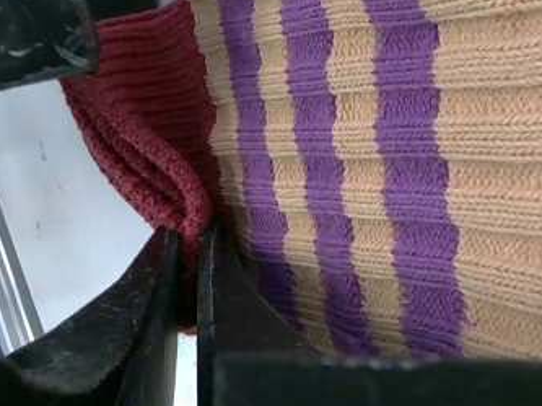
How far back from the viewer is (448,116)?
10.1 cm

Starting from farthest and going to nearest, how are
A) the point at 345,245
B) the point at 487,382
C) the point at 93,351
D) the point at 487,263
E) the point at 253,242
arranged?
the point at 253,242 > the point at 345,245 > the point at 487,263 > the point at 93,351 > the point at 487,382

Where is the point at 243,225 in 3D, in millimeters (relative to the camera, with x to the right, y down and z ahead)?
(-6, 5, 144)

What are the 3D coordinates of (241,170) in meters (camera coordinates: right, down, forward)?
(-0.007, -0.007, 0.142)

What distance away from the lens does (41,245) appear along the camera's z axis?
0.964 ft

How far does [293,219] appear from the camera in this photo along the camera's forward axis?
132 mm

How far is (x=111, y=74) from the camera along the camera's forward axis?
5.89 inches

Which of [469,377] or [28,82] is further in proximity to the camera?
[28,82]

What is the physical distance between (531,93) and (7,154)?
10.92 inches

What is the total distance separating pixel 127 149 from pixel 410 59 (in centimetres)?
7.5

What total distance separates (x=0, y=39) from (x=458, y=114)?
80mm

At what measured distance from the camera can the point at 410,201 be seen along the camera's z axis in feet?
0.358

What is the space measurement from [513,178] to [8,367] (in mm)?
78

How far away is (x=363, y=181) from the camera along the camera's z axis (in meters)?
0.116

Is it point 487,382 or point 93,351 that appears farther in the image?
point 93,351

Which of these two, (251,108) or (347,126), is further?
(251,108)

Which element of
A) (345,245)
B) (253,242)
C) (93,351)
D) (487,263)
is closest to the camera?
(93,351)

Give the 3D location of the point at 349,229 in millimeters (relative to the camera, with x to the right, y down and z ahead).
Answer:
(14, 5, 121)

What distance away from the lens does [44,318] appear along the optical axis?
30.8cm

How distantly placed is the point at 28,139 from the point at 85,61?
0.181 metres

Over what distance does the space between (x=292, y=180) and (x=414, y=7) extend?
0.142 ft

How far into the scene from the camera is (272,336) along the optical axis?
85 mm

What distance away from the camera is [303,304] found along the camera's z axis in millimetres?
134
